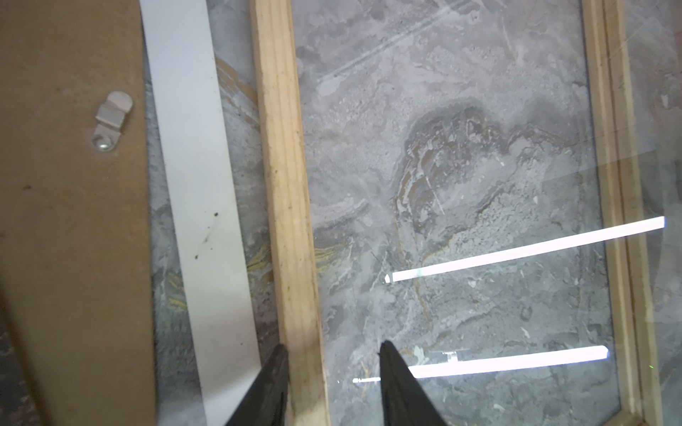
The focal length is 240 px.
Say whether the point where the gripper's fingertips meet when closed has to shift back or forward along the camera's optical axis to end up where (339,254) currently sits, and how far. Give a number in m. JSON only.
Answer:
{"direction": "forward", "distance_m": 0.034}

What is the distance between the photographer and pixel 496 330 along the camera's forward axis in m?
0.171

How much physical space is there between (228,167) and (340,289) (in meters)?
0.079

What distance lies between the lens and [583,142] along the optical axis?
0.226m

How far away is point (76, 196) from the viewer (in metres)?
0.088

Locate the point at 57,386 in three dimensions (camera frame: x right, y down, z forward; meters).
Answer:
(-0.097, 0.055, 0.083)

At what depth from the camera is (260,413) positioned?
0.062 meters

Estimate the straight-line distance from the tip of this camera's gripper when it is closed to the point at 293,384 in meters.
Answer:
0.021

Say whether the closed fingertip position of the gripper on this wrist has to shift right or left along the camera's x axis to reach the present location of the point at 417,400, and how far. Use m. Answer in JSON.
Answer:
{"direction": "right", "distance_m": 0.023}

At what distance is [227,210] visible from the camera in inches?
4.20

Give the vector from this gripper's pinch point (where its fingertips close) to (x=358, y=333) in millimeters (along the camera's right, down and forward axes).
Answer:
(14, 8, 36)

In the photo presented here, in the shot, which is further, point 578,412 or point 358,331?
point 578,412

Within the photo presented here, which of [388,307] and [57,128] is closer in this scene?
[57,128]

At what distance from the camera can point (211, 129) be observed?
0.348ft

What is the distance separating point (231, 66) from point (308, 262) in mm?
92

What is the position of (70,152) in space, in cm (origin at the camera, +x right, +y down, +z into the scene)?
(-9.7, -2.3, 8.7)

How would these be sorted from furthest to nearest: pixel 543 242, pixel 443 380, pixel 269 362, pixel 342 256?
1. pixel 543 242
2. pixel 443 380
3. pixel 342 256
4. pixel 269 362

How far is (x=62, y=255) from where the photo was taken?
8.5 cm

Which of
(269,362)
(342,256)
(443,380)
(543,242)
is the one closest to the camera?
(269,362)

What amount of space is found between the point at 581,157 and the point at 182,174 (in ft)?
1.055

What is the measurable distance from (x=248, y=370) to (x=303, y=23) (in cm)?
16.3

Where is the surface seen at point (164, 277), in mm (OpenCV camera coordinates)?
(-70, 22, 99)

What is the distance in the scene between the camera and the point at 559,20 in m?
0.219

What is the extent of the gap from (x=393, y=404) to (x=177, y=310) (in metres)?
0.090

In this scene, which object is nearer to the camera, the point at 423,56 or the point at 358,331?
the point at 358,331

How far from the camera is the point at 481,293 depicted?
0.167 metres

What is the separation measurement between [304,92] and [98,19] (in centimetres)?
8.3
